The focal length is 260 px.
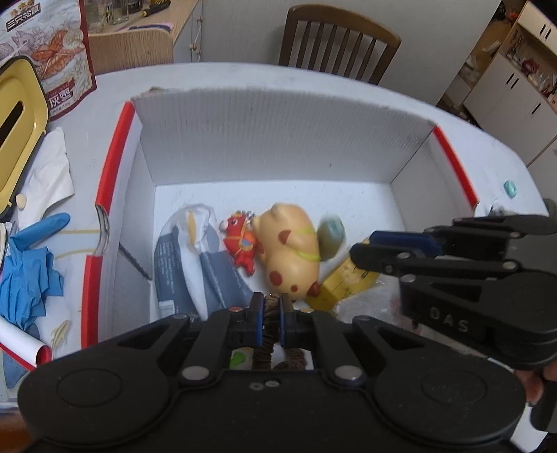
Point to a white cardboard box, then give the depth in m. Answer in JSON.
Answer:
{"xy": [285, 136], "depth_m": 0.213}

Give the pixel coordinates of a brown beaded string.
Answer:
(268, 334)

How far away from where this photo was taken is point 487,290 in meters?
0.07

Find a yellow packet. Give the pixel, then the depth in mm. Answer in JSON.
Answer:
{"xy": [348, 278], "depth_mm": 198}

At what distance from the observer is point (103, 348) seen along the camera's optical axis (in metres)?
0.06

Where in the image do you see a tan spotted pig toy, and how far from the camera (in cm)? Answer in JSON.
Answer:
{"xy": [290, 251], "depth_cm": 18.8}

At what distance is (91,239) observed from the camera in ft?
0.67

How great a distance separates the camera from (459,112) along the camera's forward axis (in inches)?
74.77

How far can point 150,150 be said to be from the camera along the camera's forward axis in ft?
0.64

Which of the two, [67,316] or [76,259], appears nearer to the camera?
[67,316]

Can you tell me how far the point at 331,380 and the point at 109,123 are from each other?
36.6 cm

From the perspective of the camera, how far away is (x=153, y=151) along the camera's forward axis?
19.7 centimetres

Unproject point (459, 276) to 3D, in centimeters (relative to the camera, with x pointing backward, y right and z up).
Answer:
(-9.6, 8.6, -1.8)

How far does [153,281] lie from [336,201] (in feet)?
0.64

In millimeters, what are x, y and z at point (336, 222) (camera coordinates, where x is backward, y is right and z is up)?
(-192, 48, 11)

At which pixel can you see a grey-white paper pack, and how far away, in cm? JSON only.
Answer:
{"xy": [188, 258], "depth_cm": 15.5}

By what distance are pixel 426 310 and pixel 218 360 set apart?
8.6cm

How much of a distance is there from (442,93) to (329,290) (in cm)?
151.7

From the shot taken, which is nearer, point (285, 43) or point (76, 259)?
point (76, 259)

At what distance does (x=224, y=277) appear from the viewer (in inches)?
6.75

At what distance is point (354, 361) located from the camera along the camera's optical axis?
0.213ft

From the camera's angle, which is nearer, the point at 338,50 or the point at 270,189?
the point at 270,189
